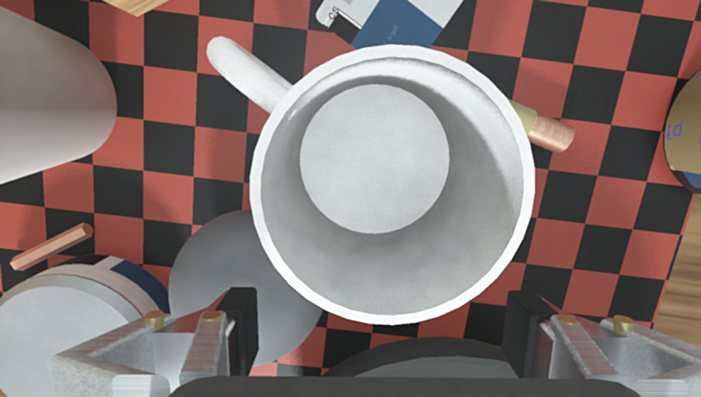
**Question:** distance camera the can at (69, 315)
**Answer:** 0.174 m.

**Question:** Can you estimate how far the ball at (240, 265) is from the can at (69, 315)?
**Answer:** 0.102 m.

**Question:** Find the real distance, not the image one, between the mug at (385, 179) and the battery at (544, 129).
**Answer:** 0.079 m.

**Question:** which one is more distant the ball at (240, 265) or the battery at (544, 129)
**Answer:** The battery.

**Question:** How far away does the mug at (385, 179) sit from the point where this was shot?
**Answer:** 0.191 m.

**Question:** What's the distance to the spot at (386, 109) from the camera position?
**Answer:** 0.184 m.

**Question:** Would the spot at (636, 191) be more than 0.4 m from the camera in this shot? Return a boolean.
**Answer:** False

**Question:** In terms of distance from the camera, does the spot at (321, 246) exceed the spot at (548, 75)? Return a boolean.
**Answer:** False

